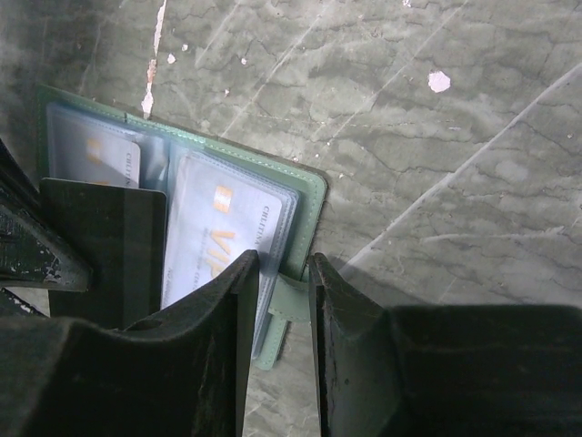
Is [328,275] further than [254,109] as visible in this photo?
No

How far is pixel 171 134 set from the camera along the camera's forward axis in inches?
6.53

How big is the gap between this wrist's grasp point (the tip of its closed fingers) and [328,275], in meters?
0.040

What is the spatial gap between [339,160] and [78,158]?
13.6 cm

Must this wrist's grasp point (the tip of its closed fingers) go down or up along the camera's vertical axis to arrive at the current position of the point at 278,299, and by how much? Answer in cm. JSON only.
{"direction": "down", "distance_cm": 2.2}

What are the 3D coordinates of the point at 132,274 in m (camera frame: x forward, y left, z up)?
(0.177, 0.082, -0.029)

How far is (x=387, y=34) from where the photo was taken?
124 mm

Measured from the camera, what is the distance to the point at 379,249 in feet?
0.484

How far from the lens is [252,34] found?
14.1cm

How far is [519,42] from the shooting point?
0.112m

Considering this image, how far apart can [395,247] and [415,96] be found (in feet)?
0.191

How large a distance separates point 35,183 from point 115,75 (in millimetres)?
93

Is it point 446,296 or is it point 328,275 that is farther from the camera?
point 446,296

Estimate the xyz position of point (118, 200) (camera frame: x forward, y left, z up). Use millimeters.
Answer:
(165, 83, 7)

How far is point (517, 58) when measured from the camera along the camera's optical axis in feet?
0.371

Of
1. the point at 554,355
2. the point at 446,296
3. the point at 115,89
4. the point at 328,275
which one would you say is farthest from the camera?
the point at 115,89

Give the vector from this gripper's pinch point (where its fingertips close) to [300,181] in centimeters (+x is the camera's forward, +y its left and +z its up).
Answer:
(0.2, -0.4, 3.1)

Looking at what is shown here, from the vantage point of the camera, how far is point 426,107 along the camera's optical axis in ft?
0.415

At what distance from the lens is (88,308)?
0.179m

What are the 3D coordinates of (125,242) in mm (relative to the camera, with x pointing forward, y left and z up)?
(171, 83, -13)

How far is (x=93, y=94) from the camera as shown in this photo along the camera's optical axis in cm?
17.6

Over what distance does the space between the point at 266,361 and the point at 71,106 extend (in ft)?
0.547

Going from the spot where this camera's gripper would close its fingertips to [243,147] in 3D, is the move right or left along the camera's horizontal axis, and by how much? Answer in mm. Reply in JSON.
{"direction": "left", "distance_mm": 21}

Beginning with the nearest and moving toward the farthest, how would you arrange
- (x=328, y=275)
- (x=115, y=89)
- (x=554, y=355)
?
(x=554, y=355) < (x=328, y=275) < (x=115, y=89)

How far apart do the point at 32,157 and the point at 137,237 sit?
3.74 inches

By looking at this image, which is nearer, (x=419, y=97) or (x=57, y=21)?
(x=419, y=97)

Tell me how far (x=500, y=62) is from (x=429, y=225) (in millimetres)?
60
